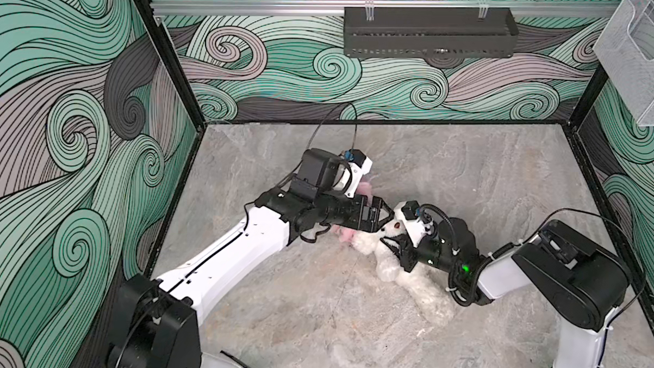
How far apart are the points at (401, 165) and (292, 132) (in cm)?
35.1
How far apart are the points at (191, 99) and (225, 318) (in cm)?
65.6
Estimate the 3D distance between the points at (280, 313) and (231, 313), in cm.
10.6
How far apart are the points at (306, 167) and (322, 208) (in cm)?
8.2
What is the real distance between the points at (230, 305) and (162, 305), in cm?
44.3
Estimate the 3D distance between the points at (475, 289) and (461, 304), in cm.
5.3
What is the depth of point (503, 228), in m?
0.995
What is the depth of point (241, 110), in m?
1.245
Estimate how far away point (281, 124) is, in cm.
125.2
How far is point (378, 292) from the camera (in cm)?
89.2
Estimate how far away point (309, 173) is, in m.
0.645
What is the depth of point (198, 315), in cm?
44.6
